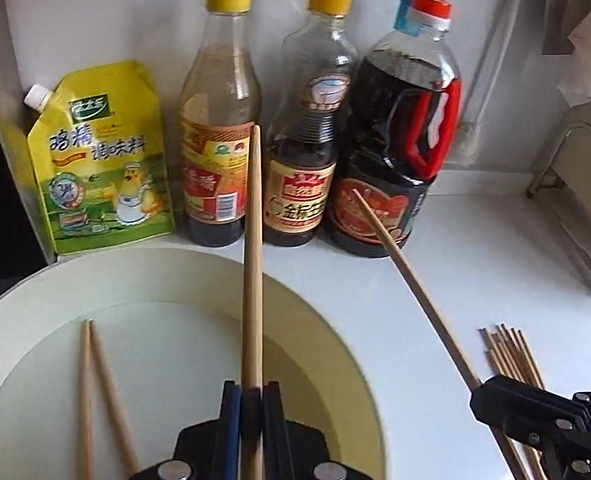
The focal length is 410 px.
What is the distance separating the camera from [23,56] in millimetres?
263

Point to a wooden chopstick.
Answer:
[251, 259]

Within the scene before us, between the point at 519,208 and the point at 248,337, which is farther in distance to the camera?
the point at 519,208

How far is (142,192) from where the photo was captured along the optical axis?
0.36 m

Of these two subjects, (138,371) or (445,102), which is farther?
(445,102)

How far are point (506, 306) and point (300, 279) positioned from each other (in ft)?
0.78

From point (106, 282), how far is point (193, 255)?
0.238 ft

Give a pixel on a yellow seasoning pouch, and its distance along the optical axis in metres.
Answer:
(102, 165), 0.341 metres

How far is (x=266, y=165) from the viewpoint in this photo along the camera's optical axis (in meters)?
0.36

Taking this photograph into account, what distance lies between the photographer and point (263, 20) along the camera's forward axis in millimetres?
320

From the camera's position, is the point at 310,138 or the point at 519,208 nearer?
the point at 310,138

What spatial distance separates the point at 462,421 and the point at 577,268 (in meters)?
0.35

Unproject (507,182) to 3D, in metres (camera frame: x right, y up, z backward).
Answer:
(0.324, 0.095, -0.558)

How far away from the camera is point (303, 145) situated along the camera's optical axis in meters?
0.34

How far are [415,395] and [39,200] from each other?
382 mm

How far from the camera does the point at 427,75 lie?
0.30 meters

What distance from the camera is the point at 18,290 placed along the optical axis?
23.5 cm

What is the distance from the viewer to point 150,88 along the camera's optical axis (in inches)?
12.75

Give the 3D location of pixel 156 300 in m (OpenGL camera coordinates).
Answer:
(-0.111, -0.047, -0.309)
